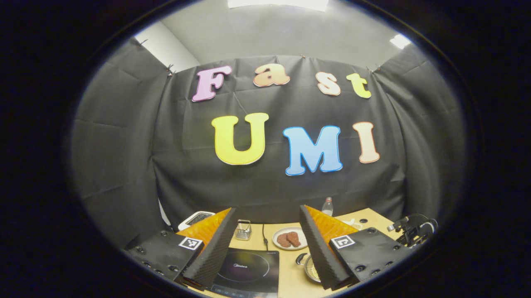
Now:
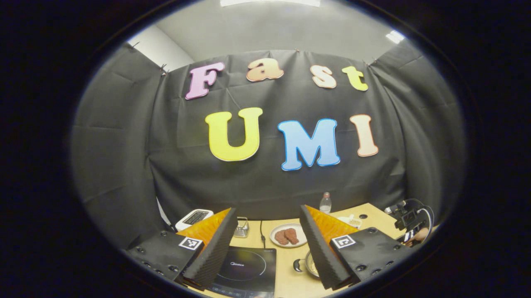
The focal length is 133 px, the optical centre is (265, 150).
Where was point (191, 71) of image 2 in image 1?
[198, 73]
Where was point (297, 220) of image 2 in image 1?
[298, 223]
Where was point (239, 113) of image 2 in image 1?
[246, 118]
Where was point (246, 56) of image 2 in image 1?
[253, 60]
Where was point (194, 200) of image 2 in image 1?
[197, 202]
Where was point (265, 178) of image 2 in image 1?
[269, 182]
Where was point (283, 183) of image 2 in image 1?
[286, 187]
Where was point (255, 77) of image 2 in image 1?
[262, 82]
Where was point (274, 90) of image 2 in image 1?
[280, 95]
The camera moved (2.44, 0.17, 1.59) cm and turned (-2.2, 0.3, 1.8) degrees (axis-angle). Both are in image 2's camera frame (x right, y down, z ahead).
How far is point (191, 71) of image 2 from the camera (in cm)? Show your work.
In image 1: (198, 73)
Lens distortion: too large to triangulate
Estimated depth: about 82.7 cm
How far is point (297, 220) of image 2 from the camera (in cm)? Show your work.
In image 1: (298, 223)
Lens distortion: too large to triangulate
Estimated depth: about 69.9 cm
